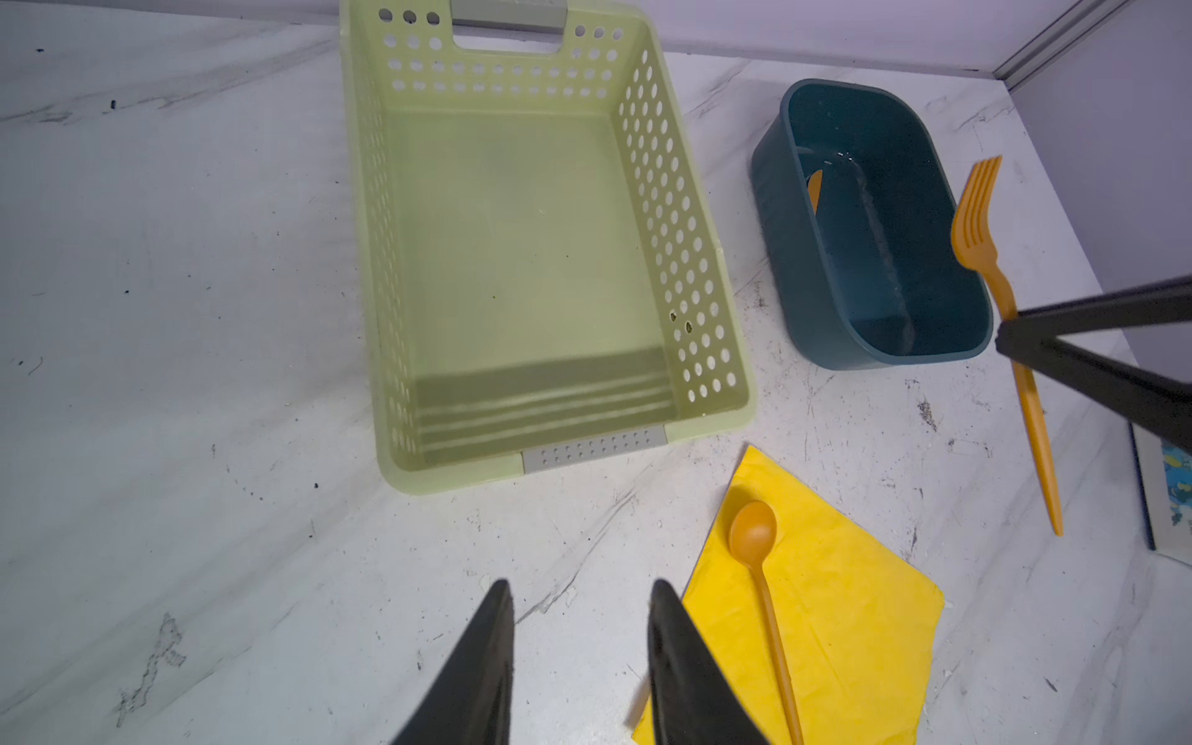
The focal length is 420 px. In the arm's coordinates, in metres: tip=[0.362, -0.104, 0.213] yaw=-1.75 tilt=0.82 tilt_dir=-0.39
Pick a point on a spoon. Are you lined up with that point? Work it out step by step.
Spoon: at (755, 523)
Spot straight below the gripper: (516, 553)
Gap right in the picture ≈ 0.169 m
Gap up in the picture ≈ 0.015 m
Picture right, in the arm's axes = (cos(yaw), sin(yaw)) = (cos(-1.75), sin(-1.75)) = (-0.178, -0.984)
Picture up, in the arm's axes = (-sin(yaw), cos(yaw)) = (0.984, -0.178)
Move = gap right * picture right + gap up * picture up = 0.169 * (-0.178, -0.984) + 0.015 * (0.984, -0.178) = (-0.015, -0.169) m
Goal = tip + move = (0.362, -0.104) + (-0.015, -0.169) = (0.347, -0.273) m
Length of the move = sqrt((-0.015)^2 + (-0.169)^2) = 0.170 m
Lined up (within 0.02 m)? 0.170 >= 0.02, so no
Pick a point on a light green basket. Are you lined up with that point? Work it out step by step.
Light green basket: at (556, 347)
Spot straight below the gripper: (516, 553)
Gap right in the picture ≈ 0.023 m
Gap up in the picture ≈ 0.132 m
Picture right, in the arm's axes = (cos(yaw), sin(yaw)) = (cos(-1.75), sin(-1.75)) = (-0.178, -0.984)
Picture up, in the arm's axes = (-sin(yaw), cos(yaw)) = (0.984, -0.178)
Move = gap right * picture right + gap up * picture up = 0.023 * (-0.178, -0.984) + 0.132 * (0.984, -0.178) = (0.126, -0.046) m
Goal = tip + move = (0.362, -0.104) + (0.126, -0.046) = (0.488, -0.150) m
Length of the move = sqrt(0.126^2 + (-0.046)^2) = 0.134 m
Lined up (within 0.02 m)? 0.134 >= 0.02, so no
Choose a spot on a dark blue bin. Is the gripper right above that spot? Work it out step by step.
Dark blue bin: at (883, 301)
Spot straight below the gripper: (516, 553)
Gap right in the picture ≈ 0.341 m
Gap up in the picture ≈ 0.203 m
Picture right, in the arm's axes = (cos(yaw), sin(yaw)) = (cos(-1.75), sin(-1.75)) = (-0.178, -0.984)
Picture up, in the arm's axes = (-sin(yaw), cos(yaw)) = (0.984, -0.178)
Move = gap right * picture right + gap up * picture up = 0.341 * (-0.178, -0.984) + 0.203 * (0.984, -0.178) = (0.139, -0.372) m
Goal = tip + move = (0.362, -0.104) + (0.139, -0.372) = (0.501, -0.476) m
Length of the move = sqrt(0.139^2 + (-0.372)^2) = 0.397 m
Lined up (within 0.02 m)? 0.397 >= 0.02, so no
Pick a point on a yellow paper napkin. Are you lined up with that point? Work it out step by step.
Yellow paper napkin: at (858, 606)
Spot straight below the gripper: (516, 553)
Gap right in the picture ≈ 0.261 m
Gap up in the picture ≈ -0.041 m
Picture right, in the arm's axes = (cos(yaw), sin(yaw)) = (cos(-1.75), sin(-1.75)) = (-0.178, -0.984)
Picture up, in the arm's axes = (-sin(yaw), cos(yaw)) = (0.984, -0.178)
Move = gap right * picture right + gap up * picture up = 0.261 * (-0.178, -0.984) + (-0.041) * (0.984, -0.178) = (-0.087, -0.250) m
Goal = tip + move = (0.362, -0.104) + (-0.087, -0.250) = (0.275, -0.354) m
Length of the move = sqrt((-0.087)^2 + (-0.250)^2) = 0.265 m
Lined up (within 0.02 m)? 0.265 >= 0.02, so no
